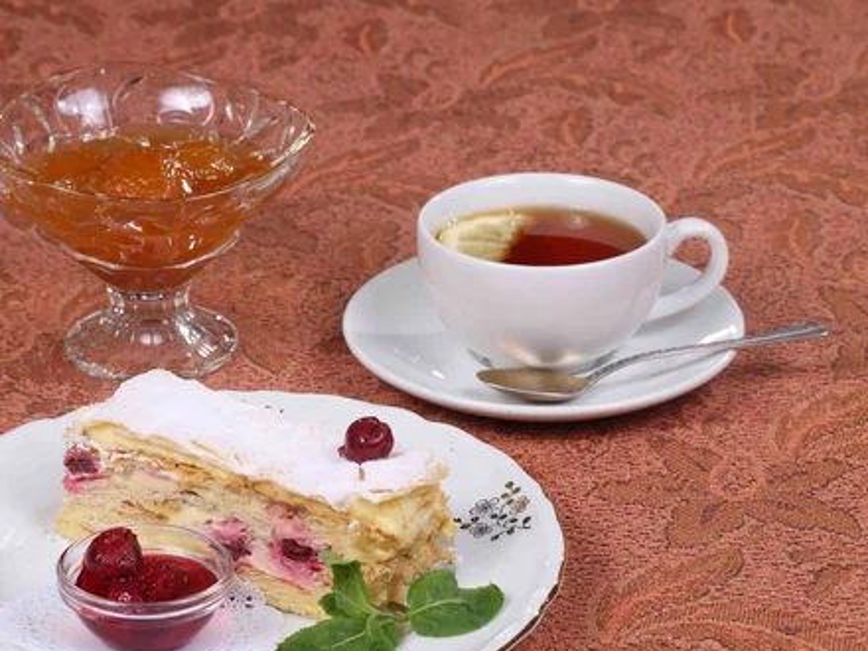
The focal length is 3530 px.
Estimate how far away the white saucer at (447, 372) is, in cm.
134.0
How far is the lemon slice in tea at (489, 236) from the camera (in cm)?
134.5
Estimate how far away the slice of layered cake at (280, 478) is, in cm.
119.5
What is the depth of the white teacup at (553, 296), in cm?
131.0
